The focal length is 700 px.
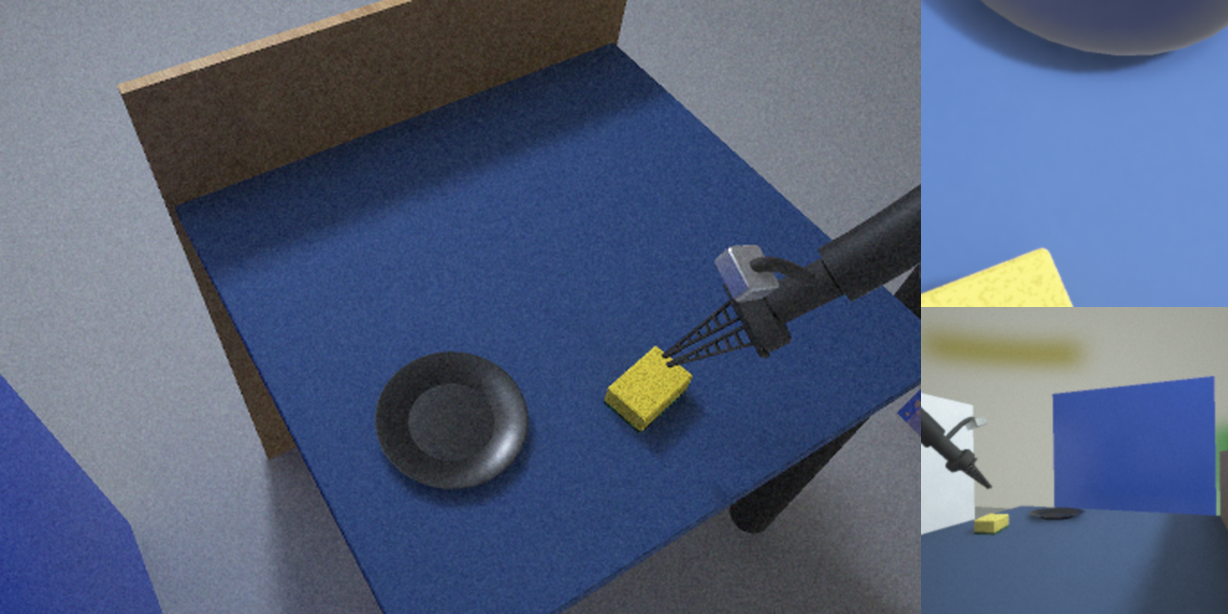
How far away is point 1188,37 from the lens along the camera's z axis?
33.3cm

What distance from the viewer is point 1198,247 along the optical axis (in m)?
0.312

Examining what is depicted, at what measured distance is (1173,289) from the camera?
302mm

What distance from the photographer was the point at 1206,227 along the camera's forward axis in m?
0.317

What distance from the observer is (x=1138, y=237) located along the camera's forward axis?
12.11 inches

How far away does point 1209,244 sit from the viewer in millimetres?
314

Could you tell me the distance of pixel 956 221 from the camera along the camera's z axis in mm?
291

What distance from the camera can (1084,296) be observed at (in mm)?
292
